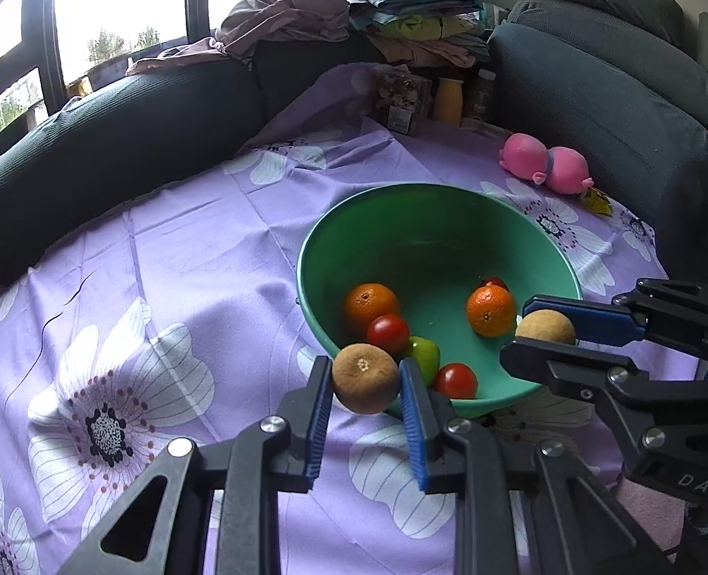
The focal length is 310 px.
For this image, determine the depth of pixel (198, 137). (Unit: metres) About 0.452 metres from the camera.
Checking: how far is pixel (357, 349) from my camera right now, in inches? The camera is 4.5 inches from pixel (357, 349).
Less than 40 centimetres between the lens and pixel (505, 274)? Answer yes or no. Yes
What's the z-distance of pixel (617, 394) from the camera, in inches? Its depth is about 2.6 inches.
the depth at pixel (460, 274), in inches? Estimated at 11.4 inches.
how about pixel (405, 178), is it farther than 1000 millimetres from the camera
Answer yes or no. No
